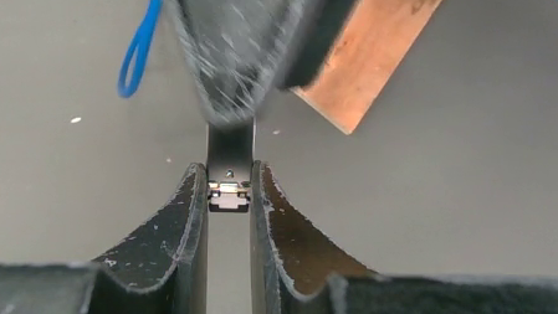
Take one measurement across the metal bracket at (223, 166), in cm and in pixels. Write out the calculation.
Real size ≈ 1.3 cm
Endpoints: (206, 166), (251, 166)
Apparent size = 251 - 206 = 45 px
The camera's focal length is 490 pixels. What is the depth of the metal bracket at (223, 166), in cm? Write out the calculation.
Distance from the camera = focal length × real size / apparent size = 490 × 1.3 / 45 = 14.2 cm
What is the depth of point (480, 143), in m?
0.52
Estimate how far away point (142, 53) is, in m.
0.45
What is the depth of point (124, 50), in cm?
45.3
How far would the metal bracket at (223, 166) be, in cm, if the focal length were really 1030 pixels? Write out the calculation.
Distance from the camera = focal length × real size / apparent size = 1030 × 1.3 / 45 = 29.8 cm
